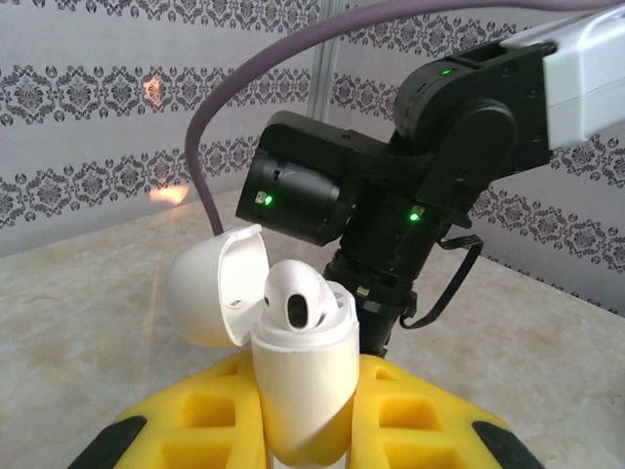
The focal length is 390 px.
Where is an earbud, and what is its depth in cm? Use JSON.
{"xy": [300, 298], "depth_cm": 6.8}
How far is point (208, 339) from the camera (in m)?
0.070
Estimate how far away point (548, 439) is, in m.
0.381
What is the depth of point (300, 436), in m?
0.069
